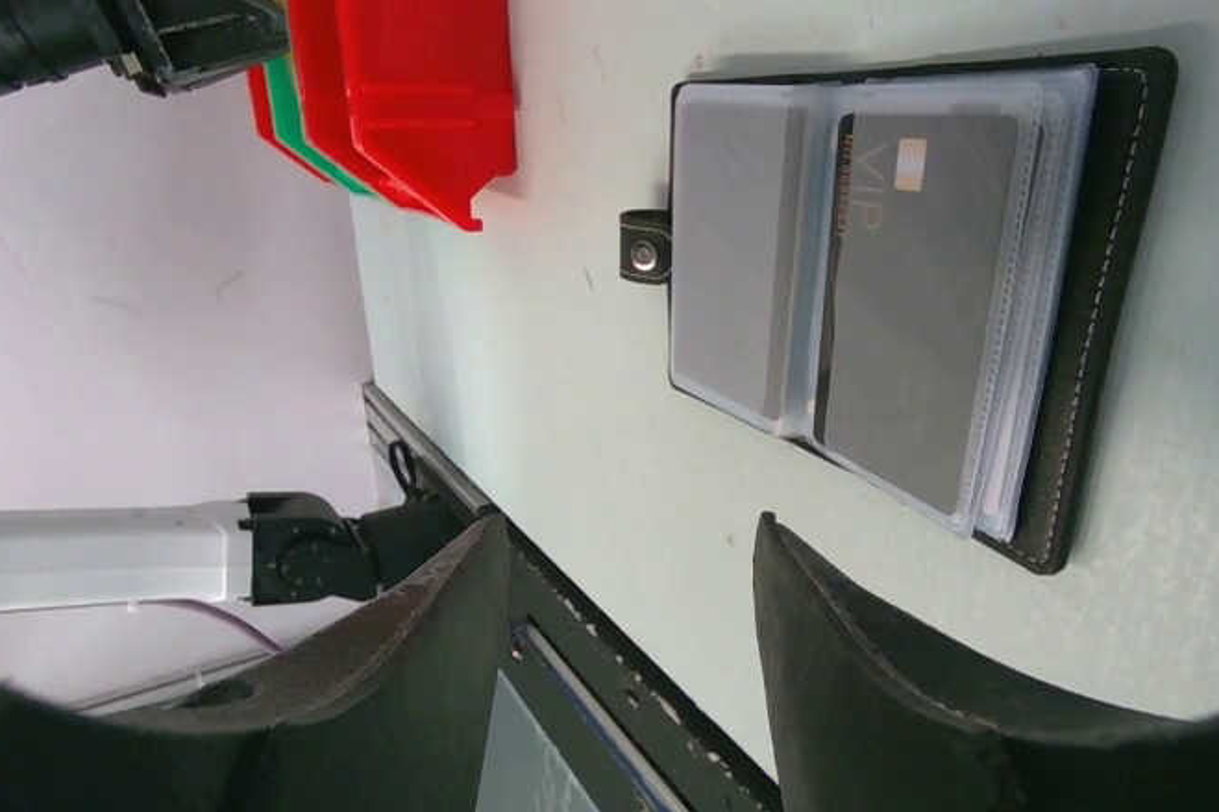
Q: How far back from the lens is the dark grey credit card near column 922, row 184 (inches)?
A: I'd estimate 6.8 inches.
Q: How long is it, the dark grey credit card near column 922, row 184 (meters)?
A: About 0.084 meters, I think.
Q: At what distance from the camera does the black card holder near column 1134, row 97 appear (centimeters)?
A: I'd estimate 13.8 centimeters.
